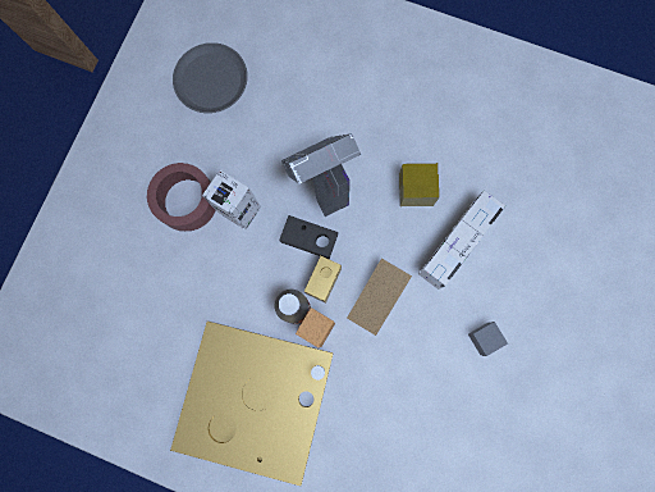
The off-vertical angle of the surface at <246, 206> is 0°.
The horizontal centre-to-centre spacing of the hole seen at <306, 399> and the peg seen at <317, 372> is 46 mm.
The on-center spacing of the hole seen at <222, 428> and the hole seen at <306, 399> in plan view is 140 mm.
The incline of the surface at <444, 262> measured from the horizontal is 0°.
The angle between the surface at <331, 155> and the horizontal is 22°.
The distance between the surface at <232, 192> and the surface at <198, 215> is 102 mm.
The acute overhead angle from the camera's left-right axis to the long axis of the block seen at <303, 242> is 20°.
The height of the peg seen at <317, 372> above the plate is 16 mm.
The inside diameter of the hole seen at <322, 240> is 23 mm.
